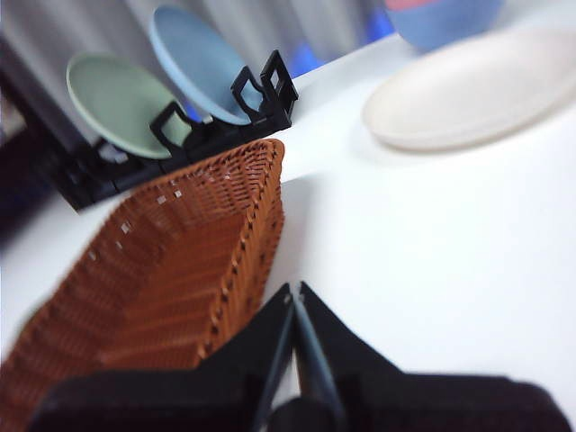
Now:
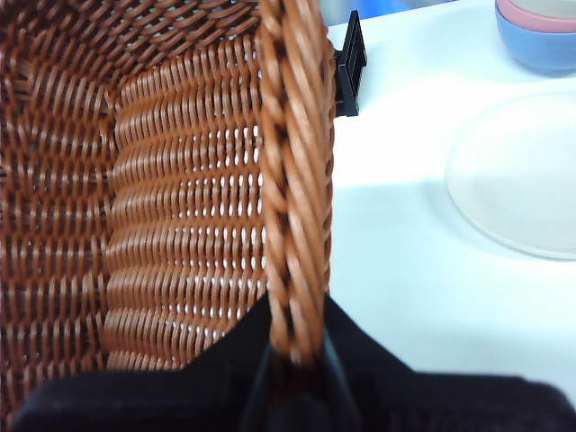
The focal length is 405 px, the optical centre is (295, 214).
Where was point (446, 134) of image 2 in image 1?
[368, 112]
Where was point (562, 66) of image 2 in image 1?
[451, 31]
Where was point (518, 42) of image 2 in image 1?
[409, 25]
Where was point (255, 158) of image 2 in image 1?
out of view
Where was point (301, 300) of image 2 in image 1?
moved
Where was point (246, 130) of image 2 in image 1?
out of view
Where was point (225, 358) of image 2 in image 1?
on the gripper
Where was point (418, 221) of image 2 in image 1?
[346, 171]
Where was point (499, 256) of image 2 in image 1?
[424, 166]
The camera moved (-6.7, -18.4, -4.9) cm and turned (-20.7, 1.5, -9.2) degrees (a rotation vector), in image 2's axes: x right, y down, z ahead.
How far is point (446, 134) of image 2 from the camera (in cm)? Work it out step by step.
Match in image 1: (368, 112)
Lens distortion: small
With the camera's turn undone = (368, 112) rotated by (20.7, -1.5, 9.2) degrees = (400, -50)
Disparity in y = -50 - 134 = -184 px
Pixels from centre = -50 - 214 = -264 px
Depth = (focal length · move down - pixels from centre · move ahead) / disparity = (405 · (-18.4) - (-264) · (-4.9)) / (-184) = (-7452 - 1293.6) / (-184) = -8745.6 / (-184) = 47.5 cm
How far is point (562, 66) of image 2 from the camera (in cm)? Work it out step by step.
Match in image 1: (451, 31)
Lens distortion: small
With the camera's turn undone = (451, 31) rotated by (20.7, -1.5, 9.2) degrees = (526, -148)
Disparity in y = -148 - 66 = -214 px
Pixels from centre = -148 - 214 = -362 px
Depth = (focal length · move down - pixels from centre · move ahead) / disparity = (405 · (-18.4) - (-362) · (-4.9)) / (-214) = (-7452 - 1773.8) / (-214) = -9225.8 / (-214) = 43.1 cm
